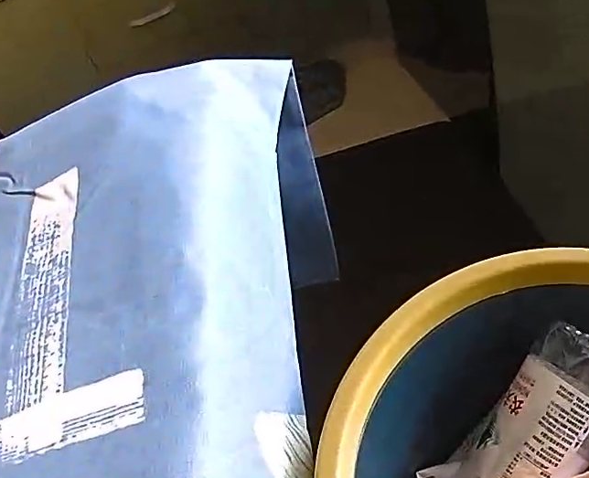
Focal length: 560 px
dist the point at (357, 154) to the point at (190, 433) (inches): 51.5
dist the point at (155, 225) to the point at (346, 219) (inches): 40.0
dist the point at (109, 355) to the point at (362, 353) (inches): 4.6
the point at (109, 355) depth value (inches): 9.6
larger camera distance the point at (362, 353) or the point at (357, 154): point at (357, 154)
